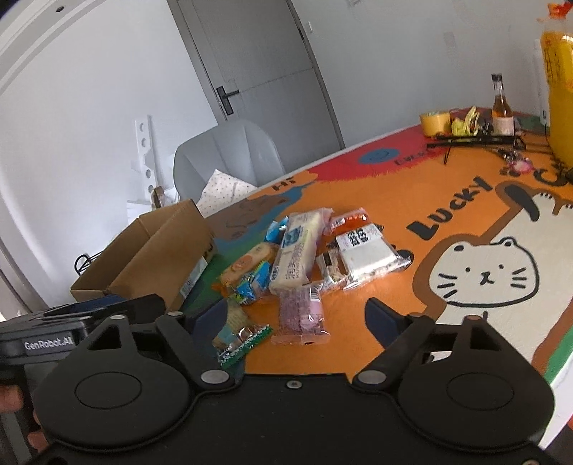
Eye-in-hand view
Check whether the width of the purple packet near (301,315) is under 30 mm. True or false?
false
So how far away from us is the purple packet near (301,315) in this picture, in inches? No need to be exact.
I'd say 9 in.
